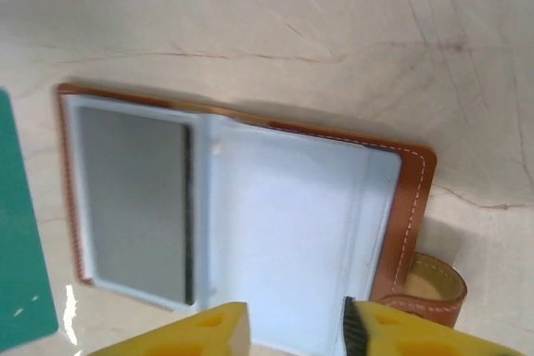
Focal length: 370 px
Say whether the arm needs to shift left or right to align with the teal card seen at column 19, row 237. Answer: My answer: left.
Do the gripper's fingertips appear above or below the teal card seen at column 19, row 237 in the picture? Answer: In the picture, the gripper's fingertips are below the teal card seen at column 19, row 237.
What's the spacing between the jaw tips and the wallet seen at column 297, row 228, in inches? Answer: Distance is 1.8 inches.
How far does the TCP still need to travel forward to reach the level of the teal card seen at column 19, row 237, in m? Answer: 0.021 metres along the approach axis.
